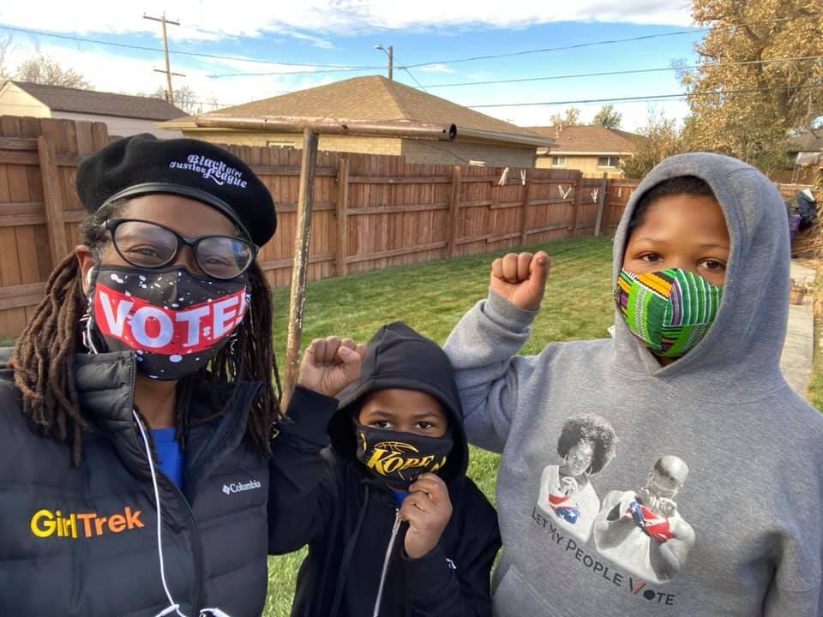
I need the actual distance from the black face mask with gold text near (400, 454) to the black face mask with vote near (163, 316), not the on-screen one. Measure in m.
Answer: 0.337 meters or so.
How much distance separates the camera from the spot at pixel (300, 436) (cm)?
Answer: The camera is 77.8 centimeters from the spot at pixel (300, 436).
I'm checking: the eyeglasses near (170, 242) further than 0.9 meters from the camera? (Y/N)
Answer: N
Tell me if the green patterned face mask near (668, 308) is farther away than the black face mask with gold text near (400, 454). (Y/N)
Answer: N
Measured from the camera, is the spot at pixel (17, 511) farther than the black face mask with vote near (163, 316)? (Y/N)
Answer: N
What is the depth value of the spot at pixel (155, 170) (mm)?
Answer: It's about 666 millimeters away.
